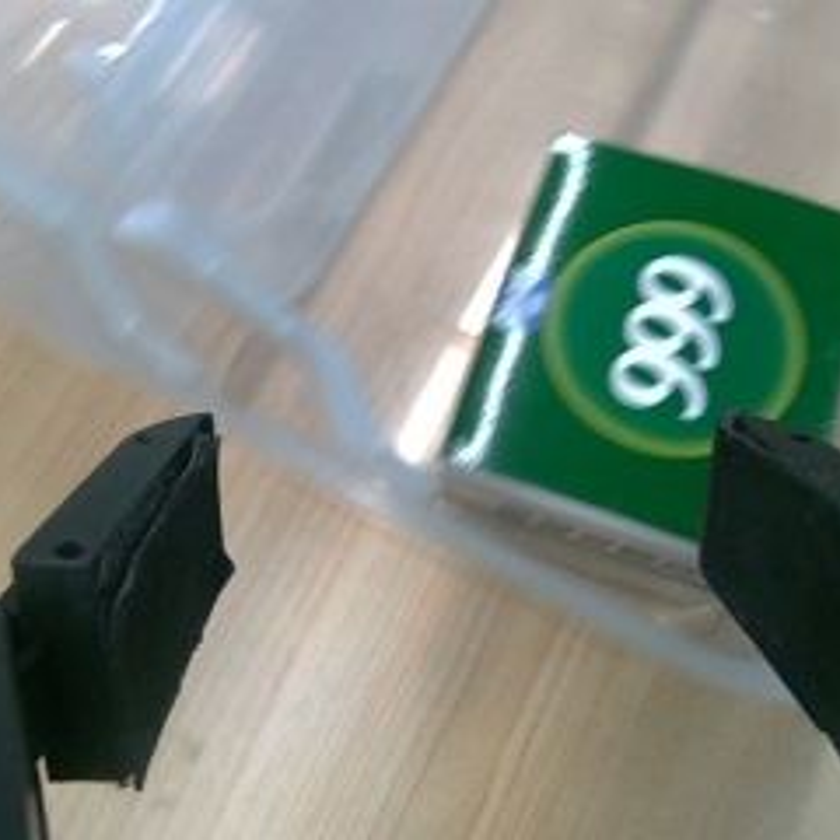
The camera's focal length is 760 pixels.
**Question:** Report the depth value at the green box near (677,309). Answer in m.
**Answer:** 0.160 metres

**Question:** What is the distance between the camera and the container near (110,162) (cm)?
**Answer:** 28.9 centimetres

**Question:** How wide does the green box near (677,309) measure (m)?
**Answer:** 0.070 metres

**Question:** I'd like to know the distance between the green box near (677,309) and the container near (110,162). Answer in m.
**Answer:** 0.224 metres

